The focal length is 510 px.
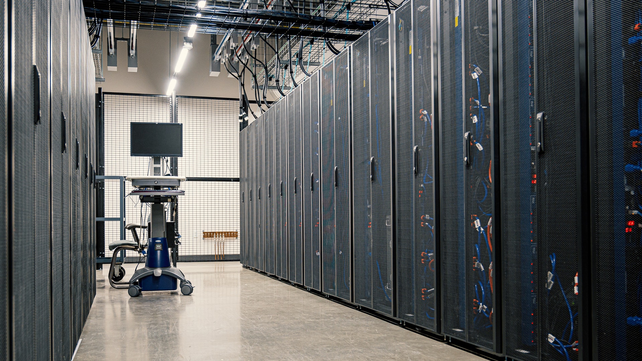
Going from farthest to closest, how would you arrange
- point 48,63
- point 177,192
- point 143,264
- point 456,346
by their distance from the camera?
point 143,264 → point 177,192 → point 456,346 → point 48,63

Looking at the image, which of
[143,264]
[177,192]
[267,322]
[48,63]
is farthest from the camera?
[143,264]

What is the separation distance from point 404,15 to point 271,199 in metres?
4.27

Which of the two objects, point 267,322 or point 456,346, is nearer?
point 456,346

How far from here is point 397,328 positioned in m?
3.87

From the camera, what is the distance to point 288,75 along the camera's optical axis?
9.23m

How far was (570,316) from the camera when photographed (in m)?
2.30

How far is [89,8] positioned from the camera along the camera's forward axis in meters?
4.95

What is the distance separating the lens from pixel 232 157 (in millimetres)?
10570

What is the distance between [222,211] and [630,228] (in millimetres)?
8990

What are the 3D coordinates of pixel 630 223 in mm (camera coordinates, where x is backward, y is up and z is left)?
(-2027, -171, -1224)

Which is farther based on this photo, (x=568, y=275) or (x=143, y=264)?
(x=143, y=264)

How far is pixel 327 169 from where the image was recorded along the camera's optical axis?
542cm

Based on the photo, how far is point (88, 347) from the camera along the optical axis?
11.2 ft

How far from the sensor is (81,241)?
3656mm

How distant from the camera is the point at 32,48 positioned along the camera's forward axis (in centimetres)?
175

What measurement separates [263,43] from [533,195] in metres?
8.25

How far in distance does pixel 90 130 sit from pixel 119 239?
18.1 feet

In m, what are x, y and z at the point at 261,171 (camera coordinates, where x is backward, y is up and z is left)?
(-8.12, 0.14, 0.93)

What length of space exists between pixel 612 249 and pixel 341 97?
129 inches

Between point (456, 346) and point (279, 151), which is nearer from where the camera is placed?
point (456, 346)

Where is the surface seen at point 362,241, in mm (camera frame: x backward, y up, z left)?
(-4598, -547, -376)

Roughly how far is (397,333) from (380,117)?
5.63 feet
